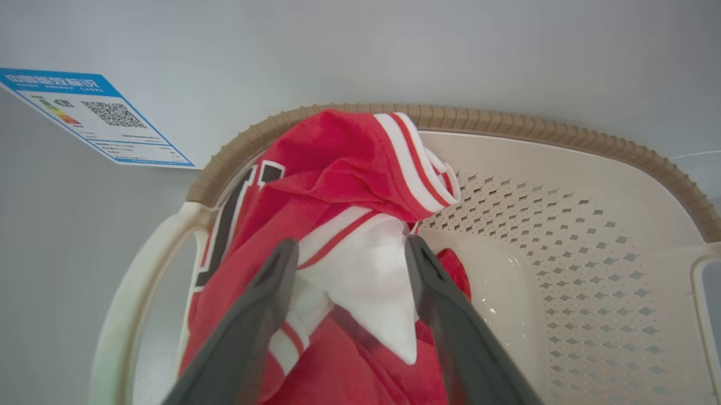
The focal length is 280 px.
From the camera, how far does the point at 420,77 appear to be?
0.13 meters

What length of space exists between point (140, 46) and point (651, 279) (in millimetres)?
302

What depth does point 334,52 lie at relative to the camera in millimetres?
118

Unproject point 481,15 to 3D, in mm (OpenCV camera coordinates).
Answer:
(47, -67, 102)

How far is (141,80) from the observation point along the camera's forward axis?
0.13 metres

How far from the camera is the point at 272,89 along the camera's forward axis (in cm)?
14.0

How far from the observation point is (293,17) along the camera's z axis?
102 mm

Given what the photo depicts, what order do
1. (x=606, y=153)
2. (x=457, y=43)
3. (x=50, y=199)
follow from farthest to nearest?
(x=50, y=199) > (x=606, y=153) > (x=457, y=43)

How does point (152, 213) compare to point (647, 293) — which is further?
point (152, 213)

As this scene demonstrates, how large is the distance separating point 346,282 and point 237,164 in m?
0.08

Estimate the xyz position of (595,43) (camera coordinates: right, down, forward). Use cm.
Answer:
(10.2, -6.4, 11.3)

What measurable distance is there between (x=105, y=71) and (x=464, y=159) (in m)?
0.20

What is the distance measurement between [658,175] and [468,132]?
11.6 centimetres

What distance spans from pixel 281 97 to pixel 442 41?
0.272 feet

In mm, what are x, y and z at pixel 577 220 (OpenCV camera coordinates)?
(162, 20, 199)

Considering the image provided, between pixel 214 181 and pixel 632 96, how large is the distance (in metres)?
0.23

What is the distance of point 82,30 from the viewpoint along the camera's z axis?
0.10 meters

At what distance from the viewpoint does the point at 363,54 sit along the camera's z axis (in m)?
0.12

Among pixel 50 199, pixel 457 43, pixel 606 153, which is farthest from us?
pixel 50 199

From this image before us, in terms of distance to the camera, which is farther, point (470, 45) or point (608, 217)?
point (608, 217)

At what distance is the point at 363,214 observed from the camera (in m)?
0.13

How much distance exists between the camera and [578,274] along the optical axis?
8.18 inches
